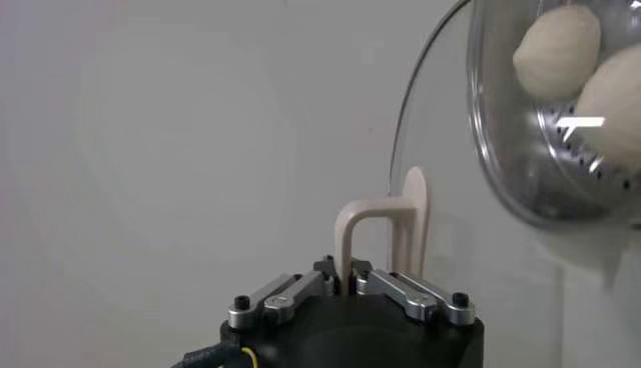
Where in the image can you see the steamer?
(522, 189)

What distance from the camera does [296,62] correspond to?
57.7 centimetres

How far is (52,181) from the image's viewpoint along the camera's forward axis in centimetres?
66.5

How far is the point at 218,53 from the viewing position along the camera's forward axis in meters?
0.593

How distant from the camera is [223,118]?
1.992 ft

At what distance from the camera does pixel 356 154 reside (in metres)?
0.585

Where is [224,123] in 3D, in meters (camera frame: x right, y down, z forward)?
(-0.183, -0.118, 0.608)

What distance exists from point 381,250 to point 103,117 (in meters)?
0.592

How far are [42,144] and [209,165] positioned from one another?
1.179 feet

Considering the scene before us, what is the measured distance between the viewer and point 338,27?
56.1 cm

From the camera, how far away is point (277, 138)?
0.599 metres

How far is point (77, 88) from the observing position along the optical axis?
0.636m

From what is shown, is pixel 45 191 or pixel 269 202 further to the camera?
pixel 45 191

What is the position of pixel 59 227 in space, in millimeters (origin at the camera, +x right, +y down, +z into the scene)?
(-549, 84, 677)

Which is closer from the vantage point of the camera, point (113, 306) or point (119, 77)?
point (119, 77)

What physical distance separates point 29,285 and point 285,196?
605 mm

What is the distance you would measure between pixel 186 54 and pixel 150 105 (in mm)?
119
